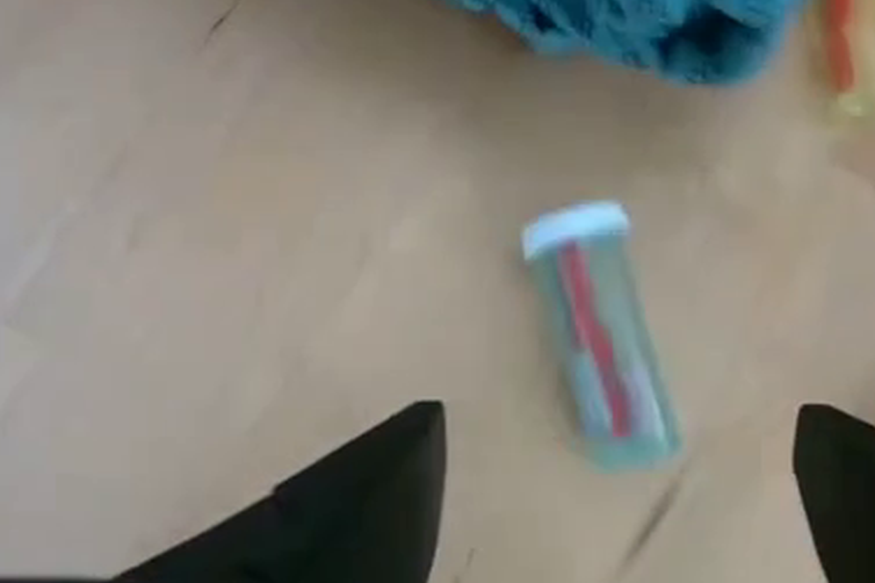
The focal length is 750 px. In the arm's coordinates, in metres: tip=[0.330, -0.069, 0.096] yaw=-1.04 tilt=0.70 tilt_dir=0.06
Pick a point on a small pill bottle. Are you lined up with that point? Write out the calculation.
Small pill bottle: pixel (576, 235)
Where the gripper would land if lowered straight down: (451, 472)
Gap right in the picture ≈ 0.026 m
Gap up in the picture ≈ 0.060 m
Picture right, in the arm's axes = (cos(yaw), sin(yaw)) = (cos(-1.04), sin(-1.04)) = (0.506, -0.862)
Picture up, in the arm's axes = (-sin(yaw), cos(yaw)) = (0.862, 0.506)
Move = gap right * picture right + gap up * picture up = 0.026 * (0.506, -0.862) + 0.060 * (0.862, 0.506) = (0.065, 0.008) m
Goal = tip + move = (0.330, -0.069) + (0.065, 0.008) = (0.395, -0.061) m
Distance to move = sqrt(0.065^2 + 0.008^2) = 0.065 m
Lined up (within 0.02 m)? 0.065 >= 0.02, so no
